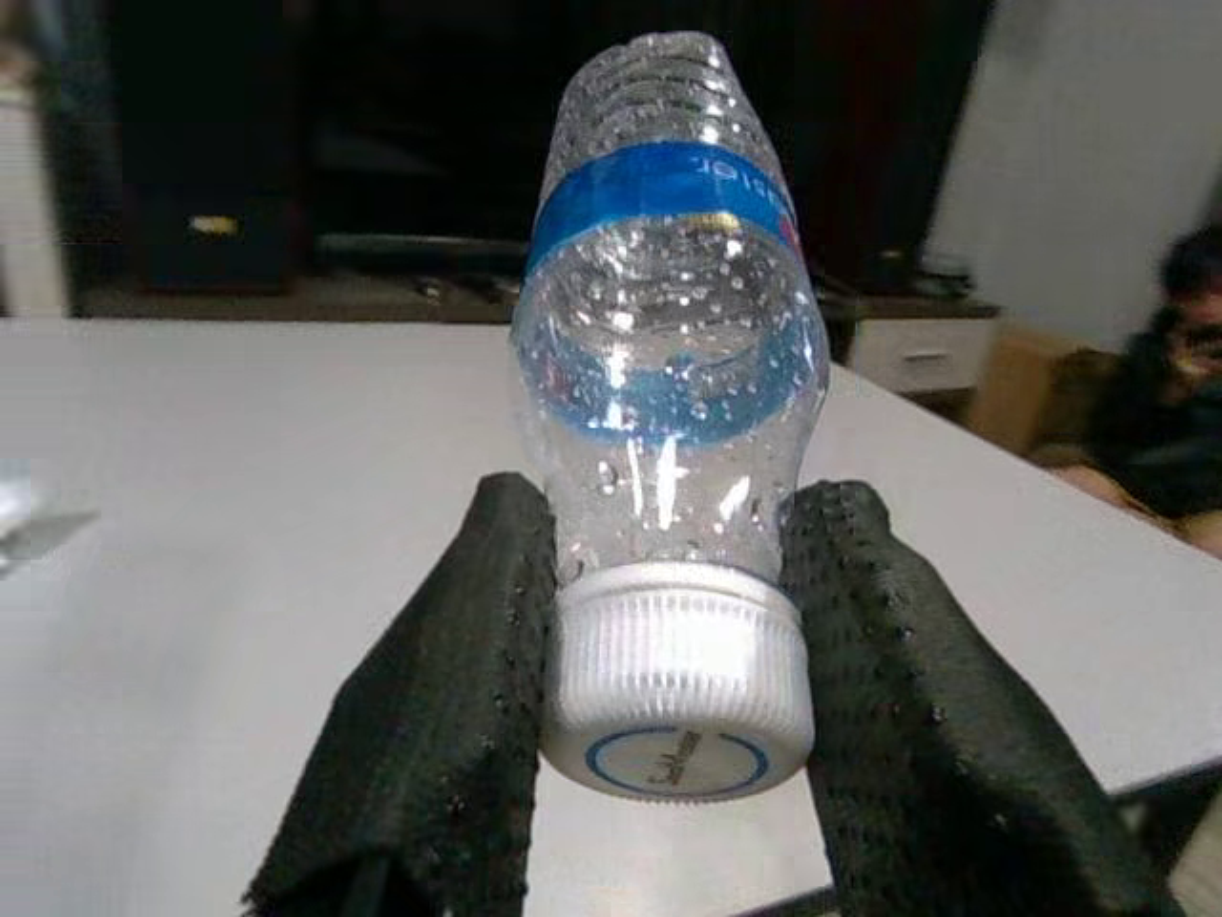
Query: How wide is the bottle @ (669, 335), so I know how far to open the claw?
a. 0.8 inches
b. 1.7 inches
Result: b. 1.7 inches
